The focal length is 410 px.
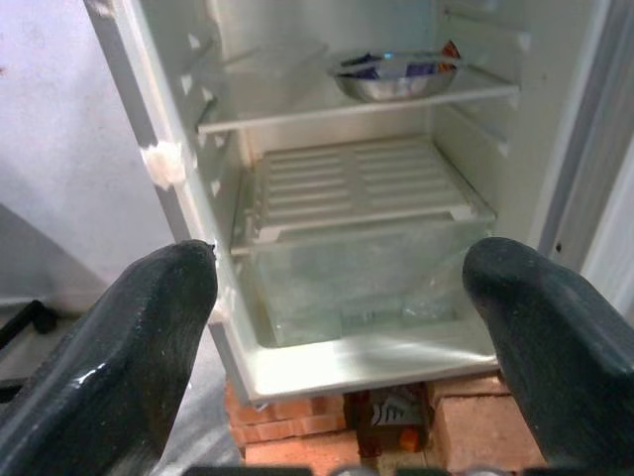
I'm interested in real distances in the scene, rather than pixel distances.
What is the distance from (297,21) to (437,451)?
736 mm

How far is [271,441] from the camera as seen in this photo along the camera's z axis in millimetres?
733

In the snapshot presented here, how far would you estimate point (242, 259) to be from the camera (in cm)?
57.1

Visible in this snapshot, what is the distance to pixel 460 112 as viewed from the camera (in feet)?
2.05

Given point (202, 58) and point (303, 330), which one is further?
point (303, 330)

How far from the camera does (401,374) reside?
63.6 centimetres

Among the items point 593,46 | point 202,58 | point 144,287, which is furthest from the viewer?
point 202,58

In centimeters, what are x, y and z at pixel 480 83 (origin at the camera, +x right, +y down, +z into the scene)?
(19.3, -18.6, 48.3)

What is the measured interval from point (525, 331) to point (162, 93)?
0.37 m

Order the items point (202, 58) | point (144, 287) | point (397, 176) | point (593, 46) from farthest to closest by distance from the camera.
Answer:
point (397, 176) → point (202, 58) → point (593, 46) → point (144, 287)

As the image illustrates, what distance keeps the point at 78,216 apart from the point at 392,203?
29.25 inches

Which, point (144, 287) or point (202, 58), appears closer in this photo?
point (144, 287)

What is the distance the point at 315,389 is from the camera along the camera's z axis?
636 millimetres

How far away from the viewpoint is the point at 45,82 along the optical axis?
0.75 metres

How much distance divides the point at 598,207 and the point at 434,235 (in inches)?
8.56

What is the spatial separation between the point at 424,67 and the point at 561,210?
0.710 feet

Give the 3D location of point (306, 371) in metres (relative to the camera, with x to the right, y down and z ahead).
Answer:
(-0.022, 0.213, 0.652)

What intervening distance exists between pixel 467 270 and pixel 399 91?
38.0cm

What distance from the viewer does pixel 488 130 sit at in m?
0.55

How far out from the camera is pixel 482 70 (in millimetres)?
527

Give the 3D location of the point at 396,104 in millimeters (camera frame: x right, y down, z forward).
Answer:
(87, -152, 456)

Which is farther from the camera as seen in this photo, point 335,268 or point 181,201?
point 335,268

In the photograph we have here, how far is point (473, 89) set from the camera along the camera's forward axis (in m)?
0.47
